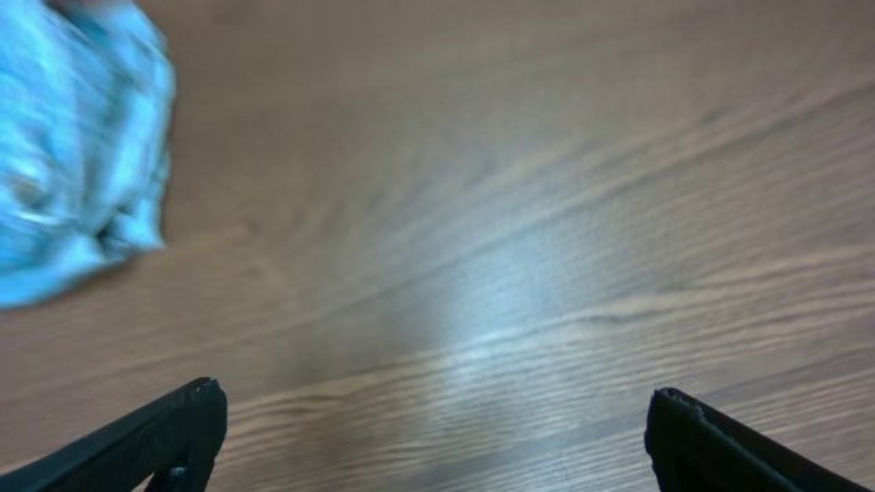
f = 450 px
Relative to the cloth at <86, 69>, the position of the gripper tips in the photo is lower.
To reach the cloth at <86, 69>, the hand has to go left.
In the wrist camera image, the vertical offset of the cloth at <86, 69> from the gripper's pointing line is 2 inches up.
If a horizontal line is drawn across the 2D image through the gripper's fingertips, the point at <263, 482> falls below it.
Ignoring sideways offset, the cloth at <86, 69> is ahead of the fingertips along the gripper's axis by 9 inches.
